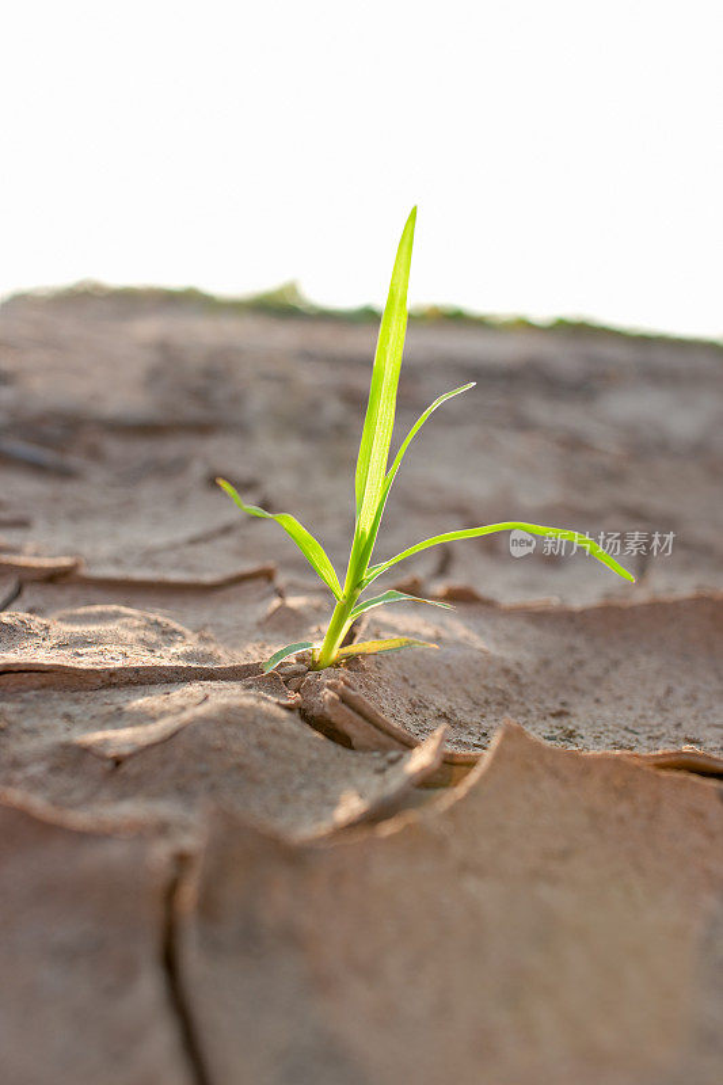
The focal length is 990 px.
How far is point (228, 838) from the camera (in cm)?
17.2
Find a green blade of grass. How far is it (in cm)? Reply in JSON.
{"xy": [383, 387], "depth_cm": 24.9}
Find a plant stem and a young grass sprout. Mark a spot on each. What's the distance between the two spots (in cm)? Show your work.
Plant stem: at (335, 631), depth ≈ 25.2 cm
Young grass sprout: at (380, 492), depth ≈ 25.3 cm
Offset across the image ≈ 3.7 cm
Depth offset = 25.3 - 25.2 = 0.1 cm
Distance = √(offset across the image² + depth offset²) = √(3.7² + 0.1²) = 3.7 cm
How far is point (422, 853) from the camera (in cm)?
17.8
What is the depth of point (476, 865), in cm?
17.9
